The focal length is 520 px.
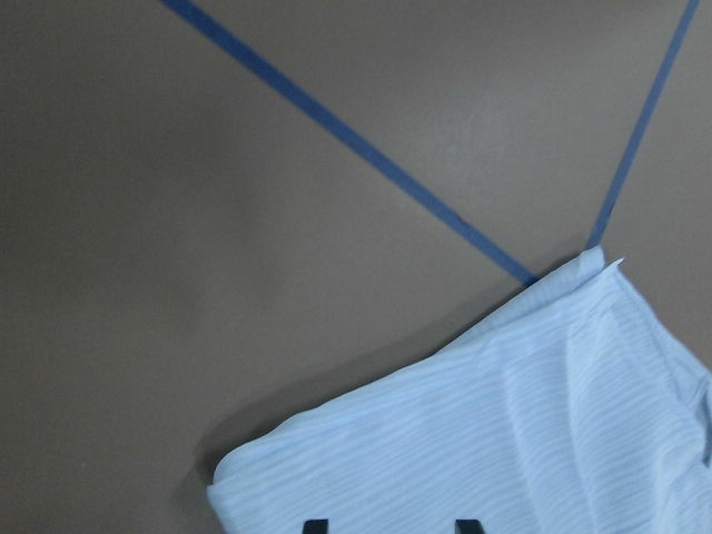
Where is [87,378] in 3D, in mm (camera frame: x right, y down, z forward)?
(-117, 47, 225)

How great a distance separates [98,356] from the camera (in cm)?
22.8

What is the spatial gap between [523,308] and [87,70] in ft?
0.886

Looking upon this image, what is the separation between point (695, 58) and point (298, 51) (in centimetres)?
35.7

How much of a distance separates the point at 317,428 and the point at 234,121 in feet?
0.526

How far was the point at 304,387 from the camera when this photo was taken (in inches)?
10.55

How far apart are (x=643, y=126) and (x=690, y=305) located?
14.6 cm

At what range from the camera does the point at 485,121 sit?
12.85 inches

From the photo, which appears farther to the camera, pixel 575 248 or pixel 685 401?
pixel 685 401

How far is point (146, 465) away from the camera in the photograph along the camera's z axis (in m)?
0.234

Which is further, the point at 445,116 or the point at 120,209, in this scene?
the point at 445,116

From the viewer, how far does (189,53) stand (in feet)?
0.816

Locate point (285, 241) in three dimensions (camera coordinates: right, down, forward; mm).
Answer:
(-37, -15, 267)

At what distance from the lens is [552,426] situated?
336 millimetres

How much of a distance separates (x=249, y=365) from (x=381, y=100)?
0.162m

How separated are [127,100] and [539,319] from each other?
26.6cm

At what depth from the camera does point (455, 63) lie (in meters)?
0.320

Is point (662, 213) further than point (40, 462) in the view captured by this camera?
Yes

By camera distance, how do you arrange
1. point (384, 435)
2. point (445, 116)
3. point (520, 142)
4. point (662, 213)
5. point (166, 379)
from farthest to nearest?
point (662, 213), point (520, 142), point (445, 116), point (384, 435), point (166, 379)

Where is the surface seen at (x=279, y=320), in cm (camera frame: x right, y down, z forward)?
(-3.9, 2.6, 26.4)

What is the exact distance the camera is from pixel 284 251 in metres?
0.267

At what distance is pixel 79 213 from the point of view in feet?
0.747

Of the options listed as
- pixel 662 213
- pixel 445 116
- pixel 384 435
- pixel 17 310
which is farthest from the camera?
pixel 662 213
